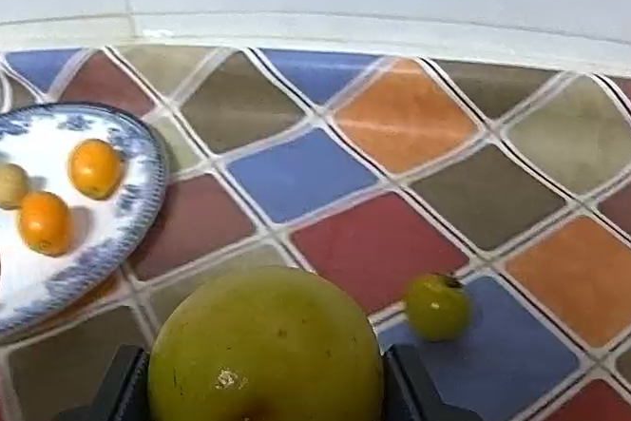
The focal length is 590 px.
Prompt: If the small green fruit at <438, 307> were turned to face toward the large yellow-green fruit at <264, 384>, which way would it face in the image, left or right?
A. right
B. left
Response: B

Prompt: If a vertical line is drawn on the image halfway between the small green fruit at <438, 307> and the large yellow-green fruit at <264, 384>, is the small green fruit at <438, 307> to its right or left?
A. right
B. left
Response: A

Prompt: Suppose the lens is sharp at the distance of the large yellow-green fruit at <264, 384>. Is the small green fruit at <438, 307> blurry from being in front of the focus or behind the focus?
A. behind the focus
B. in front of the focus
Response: A

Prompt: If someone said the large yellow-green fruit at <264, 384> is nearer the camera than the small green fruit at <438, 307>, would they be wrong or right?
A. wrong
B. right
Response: B

